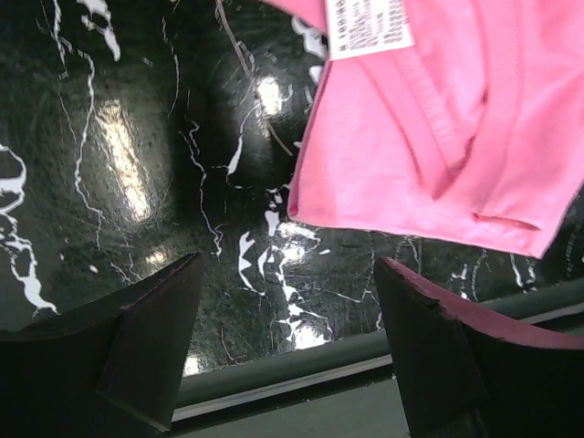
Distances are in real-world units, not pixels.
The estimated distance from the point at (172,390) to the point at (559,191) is 8 inches.
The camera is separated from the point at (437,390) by 3 inches.
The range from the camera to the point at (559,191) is 7 inches.
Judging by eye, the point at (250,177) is 7 inches from the camera.
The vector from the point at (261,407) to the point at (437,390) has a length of 7 inches.
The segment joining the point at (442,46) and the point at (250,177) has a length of 4 inches.
